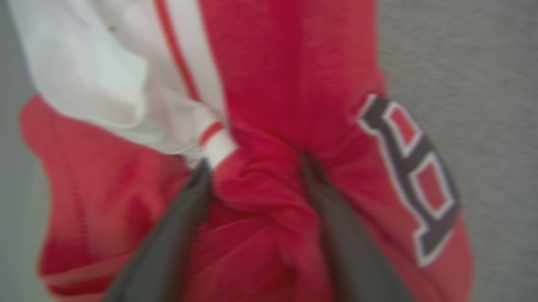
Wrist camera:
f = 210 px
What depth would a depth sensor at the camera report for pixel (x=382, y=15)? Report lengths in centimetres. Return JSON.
{"result_cm": 9.3}
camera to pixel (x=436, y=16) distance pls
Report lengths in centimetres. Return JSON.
{"result_cm": 9.0}
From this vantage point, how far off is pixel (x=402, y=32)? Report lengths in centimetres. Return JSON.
{"result_cm": 9.2}
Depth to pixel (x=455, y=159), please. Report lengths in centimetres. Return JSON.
{"result_cm": 9.3}
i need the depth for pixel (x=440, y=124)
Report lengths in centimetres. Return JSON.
{"result_cm": 9.3}
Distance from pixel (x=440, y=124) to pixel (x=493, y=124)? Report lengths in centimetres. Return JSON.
{"result_cm": 2.5}
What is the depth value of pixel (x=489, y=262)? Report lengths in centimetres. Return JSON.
{"result_cm": 9.5}
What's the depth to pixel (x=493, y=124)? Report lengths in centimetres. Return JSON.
{"result_cm": 9.0}
